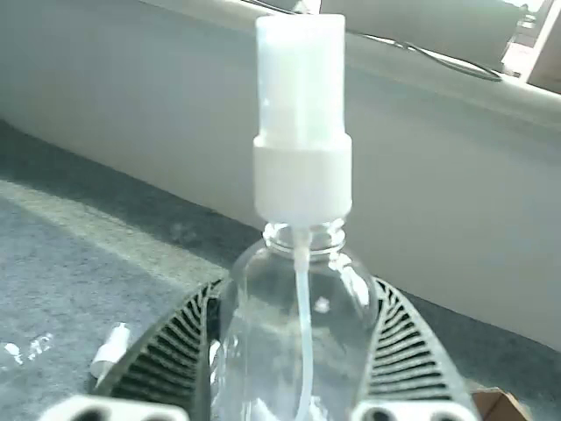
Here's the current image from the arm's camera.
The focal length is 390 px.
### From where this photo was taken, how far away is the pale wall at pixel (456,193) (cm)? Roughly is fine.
44 cm.

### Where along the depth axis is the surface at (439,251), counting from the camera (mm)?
465 mm.

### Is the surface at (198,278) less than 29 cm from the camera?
No.

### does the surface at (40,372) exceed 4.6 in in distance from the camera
Yes.

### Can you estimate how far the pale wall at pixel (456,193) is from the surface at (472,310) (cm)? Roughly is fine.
15 cm.

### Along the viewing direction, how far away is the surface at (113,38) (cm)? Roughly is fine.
52 cm.

